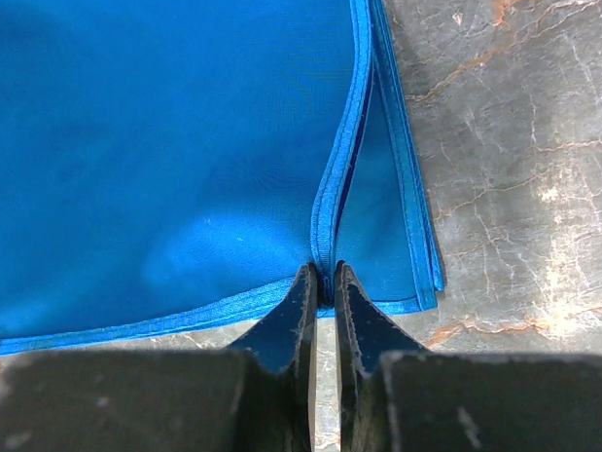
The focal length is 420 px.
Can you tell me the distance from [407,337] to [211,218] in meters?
0.161

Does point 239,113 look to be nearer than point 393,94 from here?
No

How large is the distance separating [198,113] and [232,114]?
0.021 meters

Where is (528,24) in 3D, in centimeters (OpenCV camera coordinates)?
(9.4, -8.3, 16.6)

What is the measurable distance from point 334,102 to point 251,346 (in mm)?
150

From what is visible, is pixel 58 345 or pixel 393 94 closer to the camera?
pixel 393 94

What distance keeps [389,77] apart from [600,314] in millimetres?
149

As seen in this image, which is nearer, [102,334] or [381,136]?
[381,136]

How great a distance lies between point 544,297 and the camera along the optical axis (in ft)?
0.640

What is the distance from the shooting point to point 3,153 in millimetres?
263

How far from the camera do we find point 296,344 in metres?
0.080

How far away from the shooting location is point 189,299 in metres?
0.229

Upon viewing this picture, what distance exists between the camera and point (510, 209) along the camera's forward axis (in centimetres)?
19.1

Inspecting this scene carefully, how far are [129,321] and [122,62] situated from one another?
0.483 ft

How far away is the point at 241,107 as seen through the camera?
223 millimetres

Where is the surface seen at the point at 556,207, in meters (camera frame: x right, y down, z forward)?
(0.116, -0.009, 0.181)

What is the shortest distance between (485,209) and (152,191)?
0.583 feet

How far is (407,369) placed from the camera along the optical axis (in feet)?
0.105

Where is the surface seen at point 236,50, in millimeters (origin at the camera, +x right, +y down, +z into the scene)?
(-33, -91, 222)

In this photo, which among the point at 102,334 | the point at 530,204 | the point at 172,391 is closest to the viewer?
the point at 172,391

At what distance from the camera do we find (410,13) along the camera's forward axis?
18.5cm

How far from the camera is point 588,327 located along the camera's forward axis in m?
0.190

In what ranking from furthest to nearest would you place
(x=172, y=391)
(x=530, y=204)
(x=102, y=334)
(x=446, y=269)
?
(x=102, y=334), (x=446, y=269), (x=530, y=204), (x=172, y=391)
